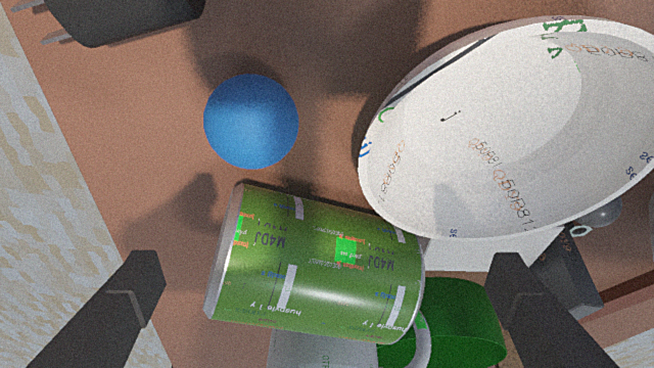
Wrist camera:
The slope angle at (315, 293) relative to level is 39°.
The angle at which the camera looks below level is 40°.
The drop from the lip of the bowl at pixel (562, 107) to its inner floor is 3.0 centimeters.
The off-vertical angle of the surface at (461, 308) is 1°.
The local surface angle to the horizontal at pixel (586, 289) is 90°.
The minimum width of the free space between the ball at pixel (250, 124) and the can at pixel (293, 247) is 2.5 centimeters.
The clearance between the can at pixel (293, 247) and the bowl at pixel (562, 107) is 1.7 centimeters.
